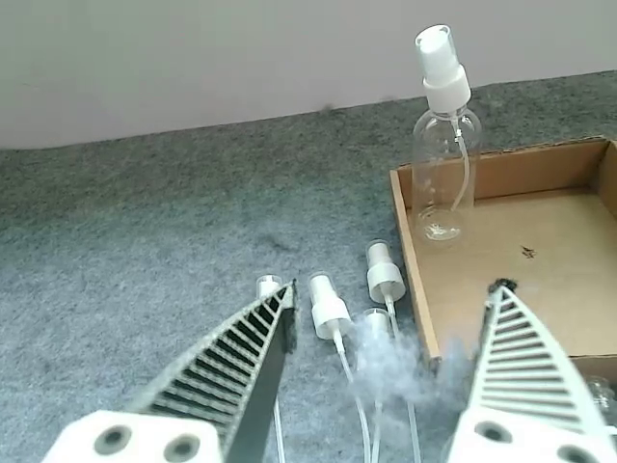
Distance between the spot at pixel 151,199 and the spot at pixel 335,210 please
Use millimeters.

Roughly 177 millimeters.

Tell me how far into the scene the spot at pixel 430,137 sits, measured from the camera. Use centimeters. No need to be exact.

Roughly 26 centimeters.

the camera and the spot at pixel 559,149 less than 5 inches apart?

No.

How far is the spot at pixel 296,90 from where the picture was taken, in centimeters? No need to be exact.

Roughly 45 centimeters.

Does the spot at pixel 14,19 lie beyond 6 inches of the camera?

Yes.

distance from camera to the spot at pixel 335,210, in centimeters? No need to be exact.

Roughly 36 centimeters.

